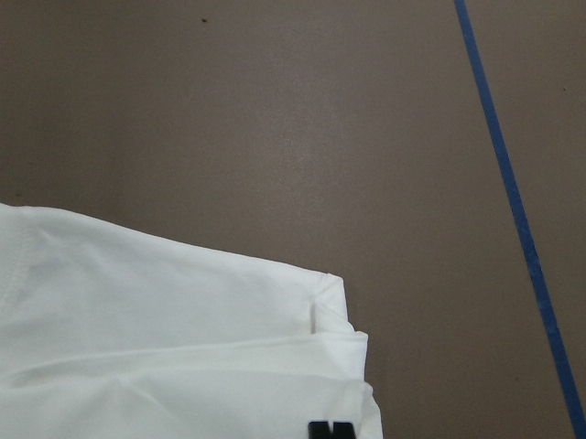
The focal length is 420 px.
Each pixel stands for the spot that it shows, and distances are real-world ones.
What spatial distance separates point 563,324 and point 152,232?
26.8 cm

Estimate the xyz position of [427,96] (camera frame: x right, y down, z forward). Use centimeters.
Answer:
(10.1, -9.2, 32.1)

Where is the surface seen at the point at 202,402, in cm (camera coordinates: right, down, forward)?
(-4.6, 9.4, 21.5)

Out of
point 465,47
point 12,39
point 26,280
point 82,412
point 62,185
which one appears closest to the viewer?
point 82,412

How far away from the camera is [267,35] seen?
31.7 cm

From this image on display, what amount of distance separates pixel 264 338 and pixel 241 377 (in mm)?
23

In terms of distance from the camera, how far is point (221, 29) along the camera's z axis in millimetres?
312

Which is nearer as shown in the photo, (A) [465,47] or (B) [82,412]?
(B) [82,412]

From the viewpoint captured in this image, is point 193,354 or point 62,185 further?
point 62,185

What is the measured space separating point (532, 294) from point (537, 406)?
0.225 ft

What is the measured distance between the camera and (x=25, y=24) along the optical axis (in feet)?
0.940

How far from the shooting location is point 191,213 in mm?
259

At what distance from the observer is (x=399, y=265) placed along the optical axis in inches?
10.64

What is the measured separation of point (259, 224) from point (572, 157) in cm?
24.8

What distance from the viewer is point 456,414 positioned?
0.802 ft

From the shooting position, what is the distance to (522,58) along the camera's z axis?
0.351 meters

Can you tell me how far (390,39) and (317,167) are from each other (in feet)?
0.437

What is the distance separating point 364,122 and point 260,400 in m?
0.196

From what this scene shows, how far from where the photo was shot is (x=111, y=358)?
0.722 feet

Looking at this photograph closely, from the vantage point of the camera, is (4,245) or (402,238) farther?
(402,238)

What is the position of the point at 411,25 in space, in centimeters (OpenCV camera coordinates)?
(9.5, -15.7, 34.3)

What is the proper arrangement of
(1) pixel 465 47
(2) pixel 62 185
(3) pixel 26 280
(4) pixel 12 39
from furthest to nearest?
1. (1) pixel 465 47
2. (4) pixel 12 39
3. (2) pixel 62 185
4. (3) pixel 26 280

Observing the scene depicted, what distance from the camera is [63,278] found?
0.233 meters
